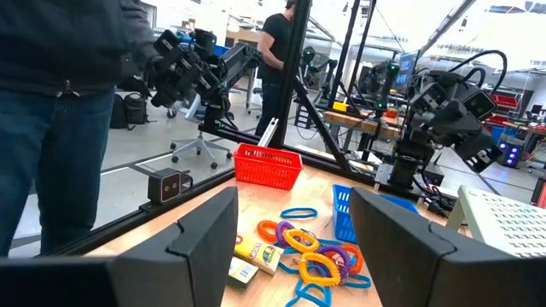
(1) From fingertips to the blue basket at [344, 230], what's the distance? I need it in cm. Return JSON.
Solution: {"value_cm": 38}
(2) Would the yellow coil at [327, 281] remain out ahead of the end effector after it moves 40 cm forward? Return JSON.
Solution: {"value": false}
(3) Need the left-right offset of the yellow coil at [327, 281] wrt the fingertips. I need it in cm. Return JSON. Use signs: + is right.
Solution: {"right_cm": 6}
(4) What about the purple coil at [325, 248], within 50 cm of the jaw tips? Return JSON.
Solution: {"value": true}
